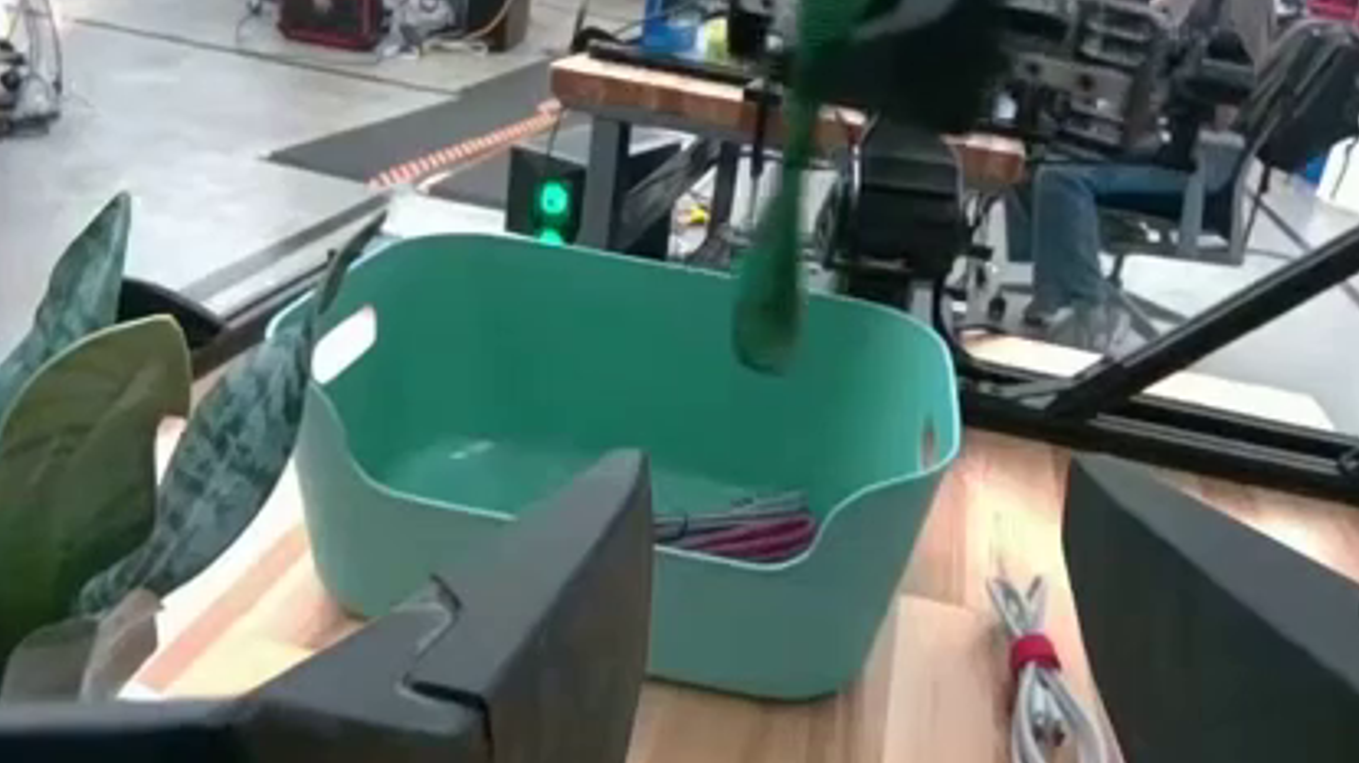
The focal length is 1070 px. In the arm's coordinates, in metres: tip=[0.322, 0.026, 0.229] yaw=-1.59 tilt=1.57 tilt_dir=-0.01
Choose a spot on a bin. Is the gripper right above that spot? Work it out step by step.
Bin: at (784, 617)
Where the gripper would land: below the image
Offset right in the image ~ 0.014 m
Offset up in the image ~ 0.248 m
Image right, in the arm's axes = (cos(yaw), sin(yaw)) = (cos(-1.59), sin(-1.59)) = (-0.019, -1.000)
Image up, in the arm's axes = (-sin(yaw), cos(yaw)) = (1.000, -0.019)
Move = offset right * image right + offset up * image up = 0.014 * (-0.019, -1.000) + 0.248 * (1.000, -0.019) = (0.248, -0.019) m
New position = tip + move = (0.322, 0.026) + (0.248, -0.019) = (0.570, 0.007) m
Distance to move = sqrt(0.248**2 + (-0.019)**2) = 0.249 m
Lined up (within 0.02 m)? 0.249 >= 0.02, so no
